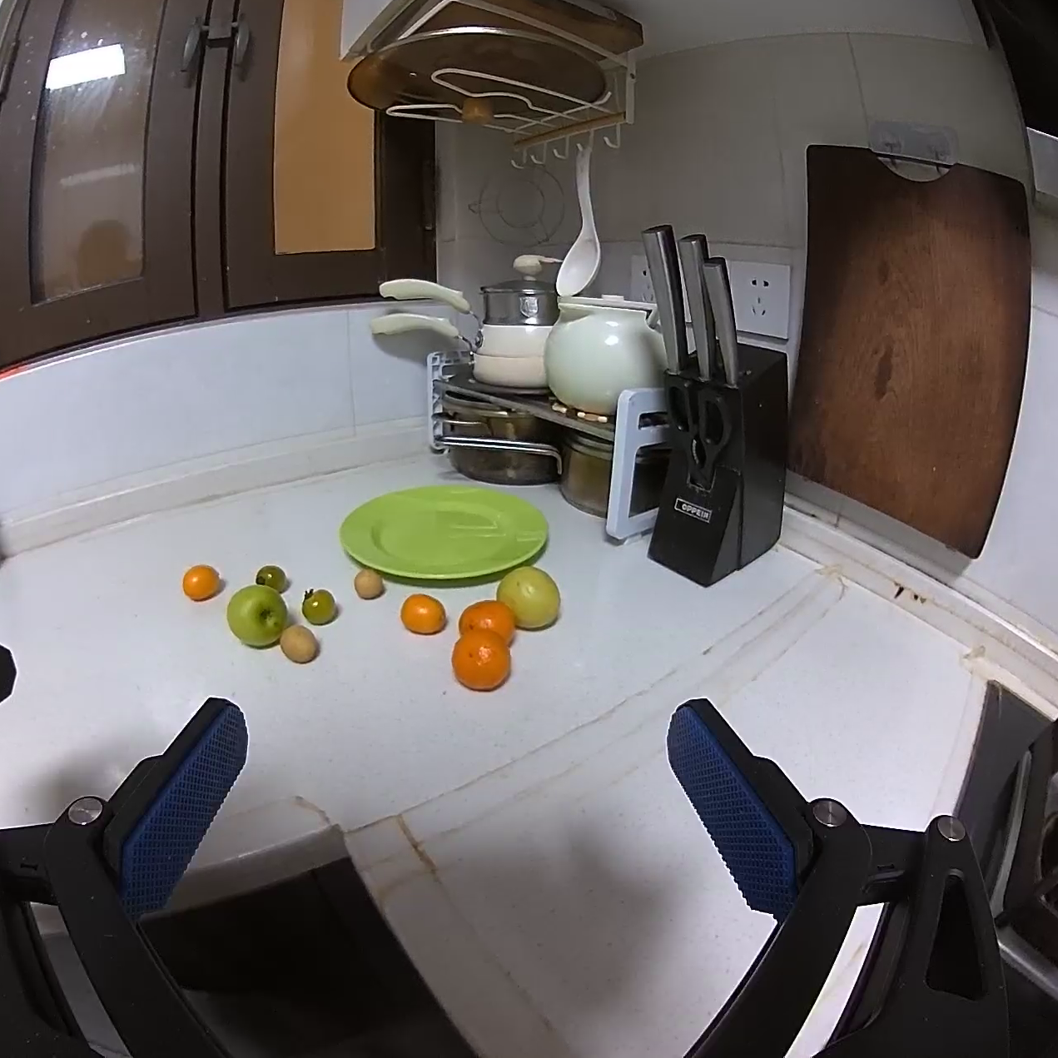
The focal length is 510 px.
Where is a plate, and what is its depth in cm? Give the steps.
Pixel: (424, 533)
Endpoints: (340, 532), (547, 532)
Apparent span = 547 - 340 = 207 px
Real span ≈ 22.0 cm
Distance from the camera = focal length · real span / apparent span = 510 · 22.0 / 207 = 54.2 cm
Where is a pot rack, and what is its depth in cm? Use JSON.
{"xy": [540, 116], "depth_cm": 51.2}
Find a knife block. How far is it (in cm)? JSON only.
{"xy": [707, 533], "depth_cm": 45.3}
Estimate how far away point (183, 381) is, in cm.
61.2
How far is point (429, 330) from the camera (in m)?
0.772
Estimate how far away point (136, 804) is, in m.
0.066
